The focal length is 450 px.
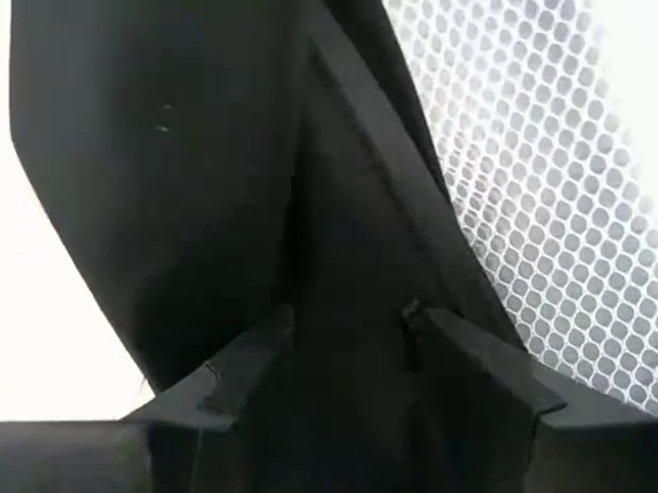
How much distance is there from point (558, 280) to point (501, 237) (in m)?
0.017

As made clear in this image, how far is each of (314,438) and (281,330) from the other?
0.145 feet

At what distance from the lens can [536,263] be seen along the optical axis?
0.369ft

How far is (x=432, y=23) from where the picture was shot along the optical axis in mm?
111

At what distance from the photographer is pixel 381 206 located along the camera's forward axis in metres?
0.109

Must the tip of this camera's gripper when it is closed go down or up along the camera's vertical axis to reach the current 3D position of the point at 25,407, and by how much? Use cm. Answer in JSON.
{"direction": "down", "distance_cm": 2.7}

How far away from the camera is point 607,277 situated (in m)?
0.110

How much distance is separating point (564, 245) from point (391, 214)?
44 millimetres

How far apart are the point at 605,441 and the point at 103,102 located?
0.122 metres

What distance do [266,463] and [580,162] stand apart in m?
0.097

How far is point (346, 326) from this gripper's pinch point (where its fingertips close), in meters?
0.005

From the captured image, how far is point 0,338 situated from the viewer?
4.92 inches

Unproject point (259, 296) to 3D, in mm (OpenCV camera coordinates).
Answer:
(-18, 13, 114)

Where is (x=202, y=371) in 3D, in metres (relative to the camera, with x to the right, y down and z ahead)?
(-0.020, 0.020, 0.070)

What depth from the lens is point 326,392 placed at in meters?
0.116

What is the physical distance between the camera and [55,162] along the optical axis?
115 millimetres

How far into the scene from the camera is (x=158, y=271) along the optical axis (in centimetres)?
11.4

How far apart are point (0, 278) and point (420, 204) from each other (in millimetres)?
119

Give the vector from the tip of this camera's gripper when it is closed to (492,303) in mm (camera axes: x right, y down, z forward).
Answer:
(34, -6, 2)

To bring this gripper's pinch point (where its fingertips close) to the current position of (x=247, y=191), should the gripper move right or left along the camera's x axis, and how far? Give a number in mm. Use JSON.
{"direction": "left", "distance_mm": 28}

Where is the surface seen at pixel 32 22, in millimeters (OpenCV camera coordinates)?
(-77, -58, 113)

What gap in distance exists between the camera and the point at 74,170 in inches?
4.49
